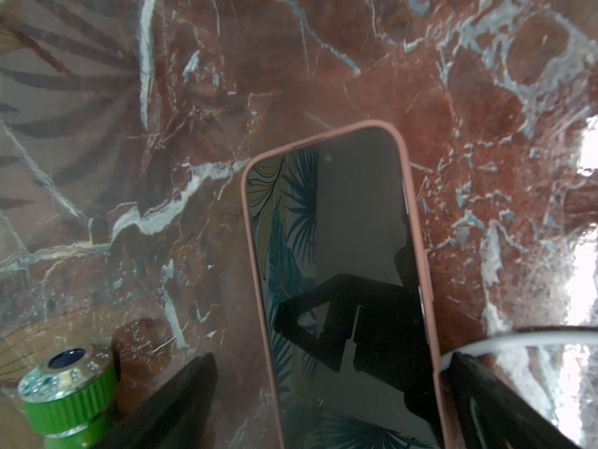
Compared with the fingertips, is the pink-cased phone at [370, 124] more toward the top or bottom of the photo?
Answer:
The pink-cased phone at [370, 124] is nearer the top of the photo than the fingertips.
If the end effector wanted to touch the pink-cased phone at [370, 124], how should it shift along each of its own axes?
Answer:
You'd move 16 mm right, 75 mm up and 49 mm forward.
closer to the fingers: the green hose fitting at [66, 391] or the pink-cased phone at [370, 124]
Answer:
Closer one's the pink-cased phone.
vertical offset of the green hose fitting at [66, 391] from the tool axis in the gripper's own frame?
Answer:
Move the gripper 51 mm down.
